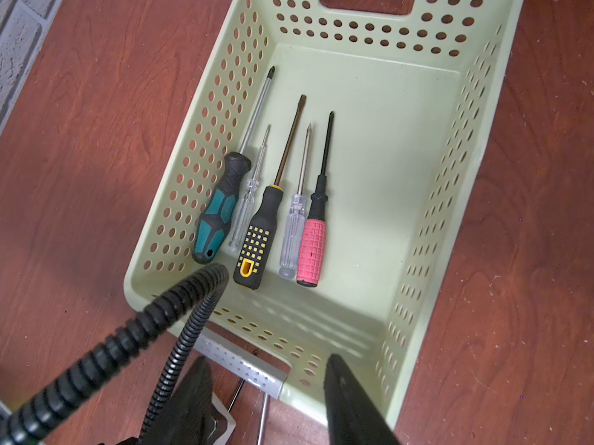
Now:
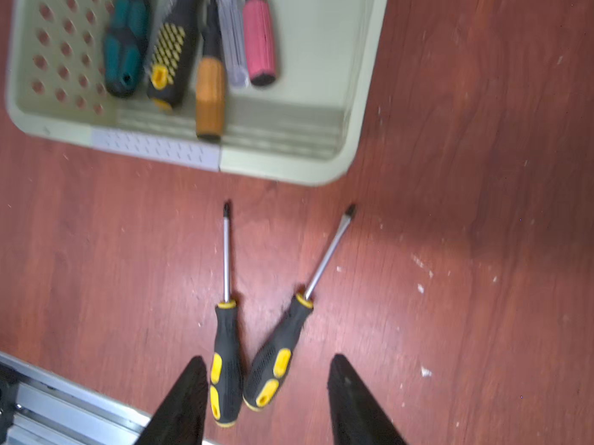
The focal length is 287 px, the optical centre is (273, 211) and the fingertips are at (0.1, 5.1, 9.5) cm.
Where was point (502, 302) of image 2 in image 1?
out of view
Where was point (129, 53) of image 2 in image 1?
[216, 234]
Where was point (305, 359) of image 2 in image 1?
out of view
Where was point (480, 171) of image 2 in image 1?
[506, 421]
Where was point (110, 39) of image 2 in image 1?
[204, 222]
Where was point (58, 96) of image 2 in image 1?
[157, 267]
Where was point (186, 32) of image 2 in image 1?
[269, 234]
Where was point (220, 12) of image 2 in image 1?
[289, 219]
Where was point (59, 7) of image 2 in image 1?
[176, 204]
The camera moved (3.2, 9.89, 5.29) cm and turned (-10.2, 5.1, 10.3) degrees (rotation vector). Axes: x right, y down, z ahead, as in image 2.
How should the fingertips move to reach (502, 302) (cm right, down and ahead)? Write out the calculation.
In image 1: out of view, so can't triangulate
Depth by eye: about 19.5 cm
Right of the camera: about 15.6 cm
Down from the camera: about 5.8 cm
From the fingertips = (right, down, depth) - fingertips = (15.6, 5.8, 19.5) - (0.1, 5.1, 9.5) = (15.5, 0.7, 10.0) cm
Between the fingers? no
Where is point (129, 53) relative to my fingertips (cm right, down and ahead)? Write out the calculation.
In image 1: (216, 234)
Lens distortion: small, but non-square pixels can throw off triangulation
Depth by eye: about 22.3 cm
Right of the camera: about -11.2 cm
Down from the camera: about -11.5 cm
From the fingertips = (right, down, depth) - fingertips = (-11.2, -11.5, 22.3) - (0.1, 5.1, 9.5) = (-11.3, -16.6, 12.8) cm
Between the fingers? no
